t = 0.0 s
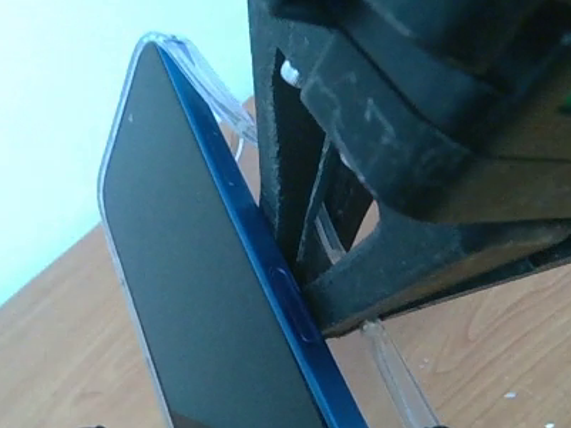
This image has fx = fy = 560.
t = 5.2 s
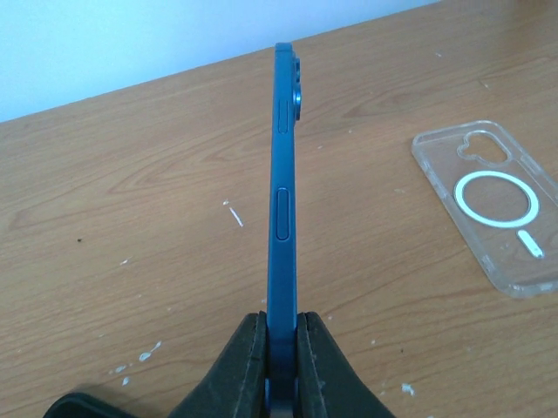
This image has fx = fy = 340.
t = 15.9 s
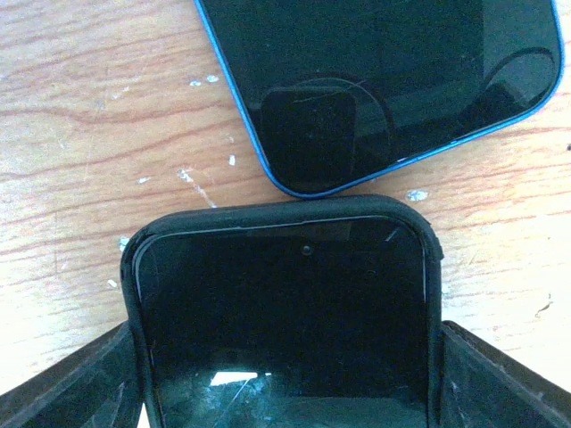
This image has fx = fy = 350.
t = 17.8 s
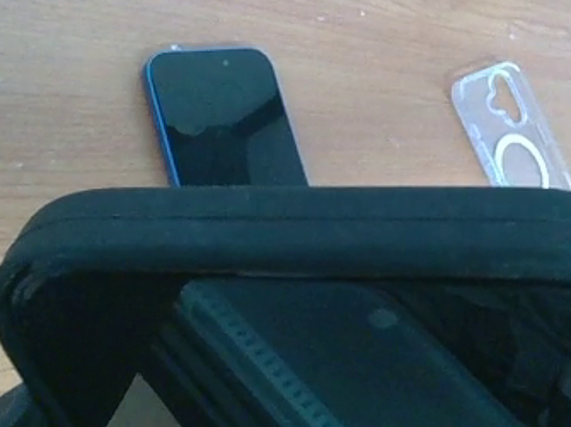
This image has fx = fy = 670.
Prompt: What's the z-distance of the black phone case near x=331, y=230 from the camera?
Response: Approximately 0.067 m.

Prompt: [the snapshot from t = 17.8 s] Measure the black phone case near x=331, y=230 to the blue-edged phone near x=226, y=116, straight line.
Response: Somewhere around 0.265 m.

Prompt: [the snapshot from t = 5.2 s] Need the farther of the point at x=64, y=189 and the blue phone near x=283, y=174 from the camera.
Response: That would be the point at x=64, y=189.

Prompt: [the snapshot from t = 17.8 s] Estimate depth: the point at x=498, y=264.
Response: Approximately 0.062 m.

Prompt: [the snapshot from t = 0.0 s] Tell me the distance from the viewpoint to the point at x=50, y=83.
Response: Estimated at 0.506 m.

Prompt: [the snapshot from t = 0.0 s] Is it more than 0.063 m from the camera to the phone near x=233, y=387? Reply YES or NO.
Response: YES

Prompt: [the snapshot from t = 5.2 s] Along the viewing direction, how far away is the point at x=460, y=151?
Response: I'd estimate 0.289 m.

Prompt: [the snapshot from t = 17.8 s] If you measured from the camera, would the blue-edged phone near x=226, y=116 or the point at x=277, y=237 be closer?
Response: Looks like the point at x=277, y=237.

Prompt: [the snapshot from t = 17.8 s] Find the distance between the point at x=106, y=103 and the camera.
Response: Roughly 0.303 m from the viewpoint.

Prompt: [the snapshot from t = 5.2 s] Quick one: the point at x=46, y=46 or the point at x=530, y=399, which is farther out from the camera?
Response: Looks like the point at x=46, y=46.

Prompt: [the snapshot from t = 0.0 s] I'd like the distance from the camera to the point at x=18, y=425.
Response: Roughly 0.399 m.

